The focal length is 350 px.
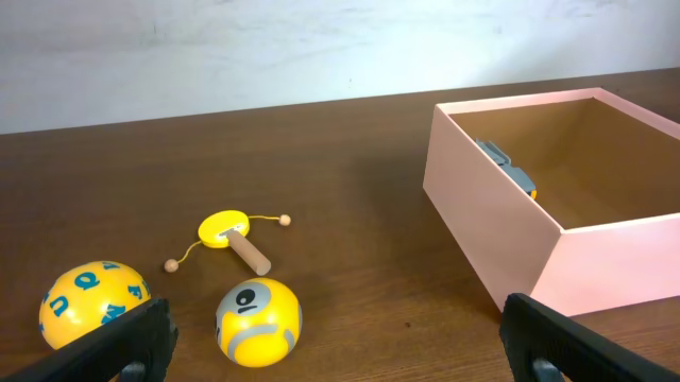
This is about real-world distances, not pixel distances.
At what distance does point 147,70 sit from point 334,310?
480 millimetres

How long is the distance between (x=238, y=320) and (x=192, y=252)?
14.5 cm

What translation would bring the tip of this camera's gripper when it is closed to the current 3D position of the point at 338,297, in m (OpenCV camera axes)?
(-0.002, 0.054, 0.191)

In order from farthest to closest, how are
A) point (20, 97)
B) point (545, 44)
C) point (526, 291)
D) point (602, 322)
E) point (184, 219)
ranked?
1. point (545, 44)
2. point (20, 97)
3. point (184, 219)
4. point (602, 322)
5. point (526, 291)

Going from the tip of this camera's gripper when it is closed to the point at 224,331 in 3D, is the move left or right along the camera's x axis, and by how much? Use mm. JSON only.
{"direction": "left", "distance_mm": 71}

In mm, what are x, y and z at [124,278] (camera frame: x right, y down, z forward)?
(-151, 60, 239)

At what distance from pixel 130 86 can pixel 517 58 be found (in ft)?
2.221

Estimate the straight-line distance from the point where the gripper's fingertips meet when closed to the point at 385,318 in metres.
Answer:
0.189

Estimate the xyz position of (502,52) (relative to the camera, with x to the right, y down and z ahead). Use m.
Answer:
(0.295, -0.257, 0.630)

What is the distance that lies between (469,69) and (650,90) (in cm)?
33.1

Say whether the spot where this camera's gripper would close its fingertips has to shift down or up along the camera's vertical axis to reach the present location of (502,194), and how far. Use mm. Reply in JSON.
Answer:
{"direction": "up", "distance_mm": 32}

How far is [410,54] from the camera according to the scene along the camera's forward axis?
23.52 inches

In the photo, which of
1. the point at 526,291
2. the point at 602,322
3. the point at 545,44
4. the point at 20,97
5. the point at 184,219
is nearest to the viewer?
the point at 526,291

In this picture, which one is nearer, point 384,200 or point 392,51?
point 384,200

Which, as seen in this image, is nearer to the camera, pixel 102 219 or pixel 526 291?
pixel 526 291

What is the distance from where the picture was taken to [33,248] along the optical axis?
1.112 ft

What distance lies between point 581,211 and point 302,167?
1.044 ft

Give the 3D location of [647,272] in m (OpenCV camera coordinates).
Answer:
(0.220, 0.058, 0.245)

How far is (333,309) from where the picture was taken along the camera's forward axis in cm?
27.7

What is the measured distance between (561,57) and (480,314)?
616 millimetres

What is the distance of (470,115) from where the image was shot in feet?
1.126

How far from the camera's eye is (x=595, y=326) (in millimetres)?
259

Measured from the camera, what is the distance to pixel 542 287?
233 mm

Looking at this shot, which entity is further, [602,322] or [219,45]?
[219,45]

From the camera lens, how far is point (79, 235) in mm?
353

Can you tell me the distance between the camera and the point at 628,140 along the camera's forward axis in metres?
0.333

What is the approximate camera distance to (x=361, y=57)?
22.99 inches
